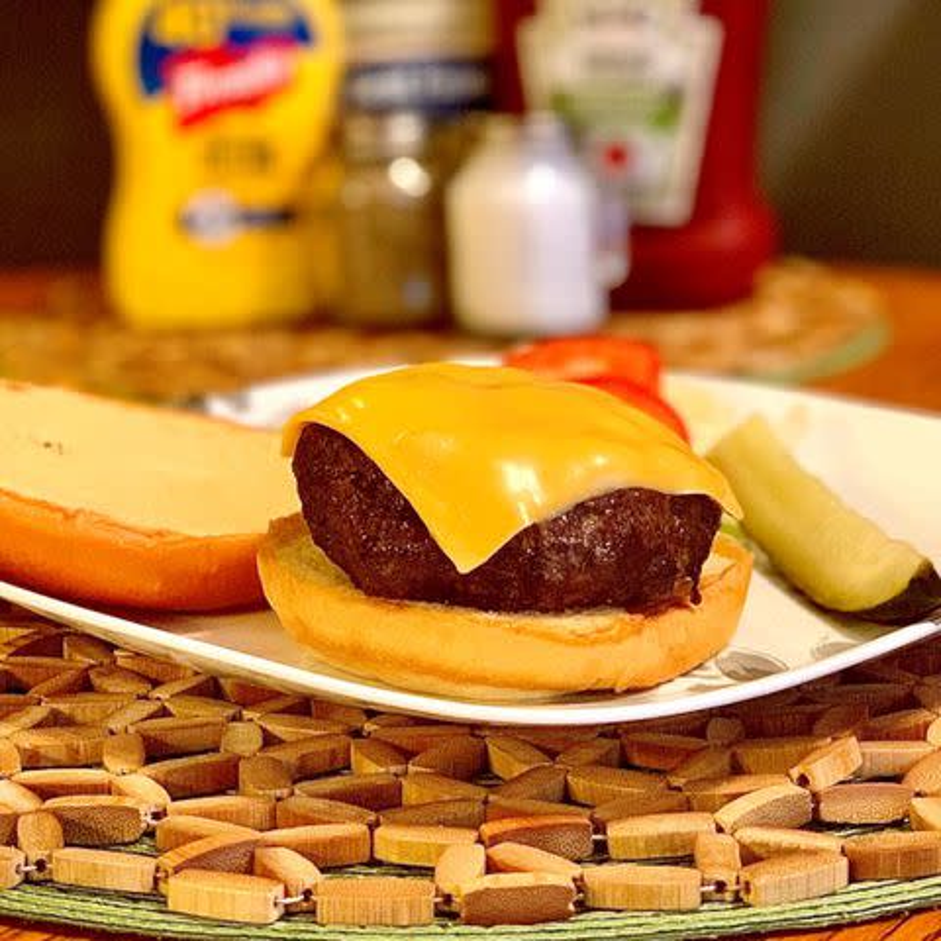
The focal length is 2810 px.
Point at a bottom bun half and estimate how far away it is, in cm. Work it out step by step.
Pixel: (495, 638)
Opposite edges: (275, 610), (726, 642)
Size in pixels = √((726 − 275)² + (642 − 610)²) = 452 px
True size ≈ 9.7 cm
Distance = focal length × true size ÷ size in pixels = 2810 × 9.7 ÷ 452 = 60.3 cm
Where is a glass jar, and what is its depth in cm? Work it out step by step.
Pixel: (391, 222)
Opposite edges: (389, 114), (395, 326)
Size in pixels = √((395 − 389)² + (326 − 114)²) = 212 px
True size ≈ 8.6 cm
Distance = focal length × true size ÷ size in pixels = 2810 × 8.6 ÷ 212 = 114.0 cm
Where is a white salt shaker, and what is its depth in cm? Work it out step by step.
Pixel: (530, 234)
Opposite edges: (514, 118), (542, 334)
Size in pixels = √((542 − 514)² + (334 − 118)²) = 218 px
True size ≈ 8.6 cm
Distance = focal length × true size ÷ size in pixels = 2810 × 8.6 ÷ 218 = 110.9 cm
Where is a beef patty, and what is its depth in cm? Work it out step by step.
Pixel: (526, 567)
Opposite edges: (306, 516), (698, 567)
Size in pixels = √((698 − 306)² + (567 − 516)²) = 395 px
True size ≈ 8.5 cm
Distance = focal length × true size ÷ size in pixels = 2810 × 8.5 ÷ 395 = 60.5 cm
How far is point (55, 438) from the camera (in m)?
0.693
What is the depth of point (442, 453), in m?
0.595
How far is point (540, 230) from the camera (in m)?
1.107
